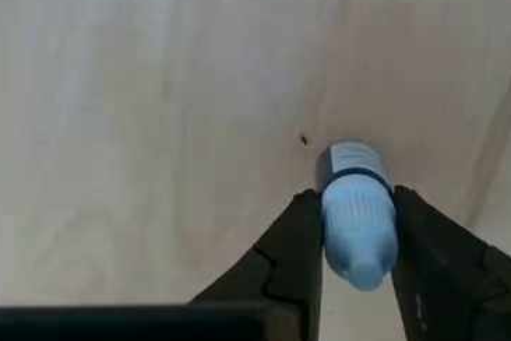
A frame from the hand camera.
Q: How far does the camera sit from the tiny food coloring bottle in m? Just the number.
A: 0.085
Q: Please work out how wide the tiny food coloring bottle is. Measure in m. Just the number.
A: 0.015
